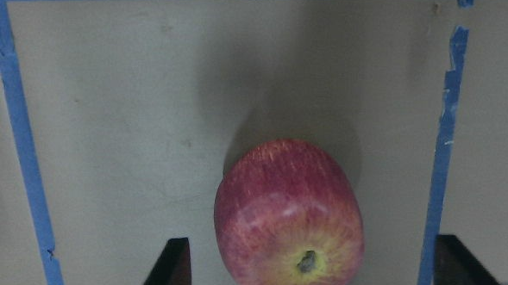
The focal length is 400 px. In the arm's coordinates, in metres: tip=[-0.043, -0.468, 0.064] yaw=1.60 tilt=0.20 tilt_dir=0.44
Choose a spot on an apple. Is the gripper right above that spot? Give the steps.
Apple: pixel (290, 238)
Going straight down, the gripper lands at: (303, 223)
Error right in the picture ≈ -0.006 m
Error up in the picture ≈ -0.007 m
Picture right, in the arm's axes = (cos(yaw), sin(yaw)) = (cos(1.60), sin(1.60)) = (-0.029, 1.000)
Picture up, in the arm's axes = (-sin(yaw), cos(yaw)) = (-1.000, -0.029)
Move = error right × picture right + error up × picture up = -0.006 × (-0.029, 1.000) + (-0.007) × (-1.000, -0.029) = (0.007, -0.006) m
New position = tip + move = (-0.043, -0.468) + (0.007, -0.006) = (-0.036, -0.474) m
Distance to move = √(0.007² + (-0.006)²) = 0.009 m
Lined up (within 0.02 m)? 0.009 < 0.02, so yes
